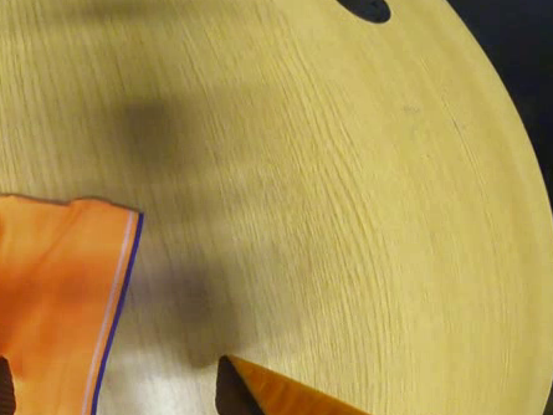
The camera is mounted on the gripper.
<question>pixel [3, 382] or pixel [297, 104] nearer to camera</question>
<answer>pixel [3, 382]</answer>
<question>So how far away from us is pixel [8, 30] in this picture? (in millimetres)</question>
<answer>150</answer>
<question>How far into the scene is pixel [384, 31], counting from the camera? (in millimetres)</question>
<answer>251</answer>
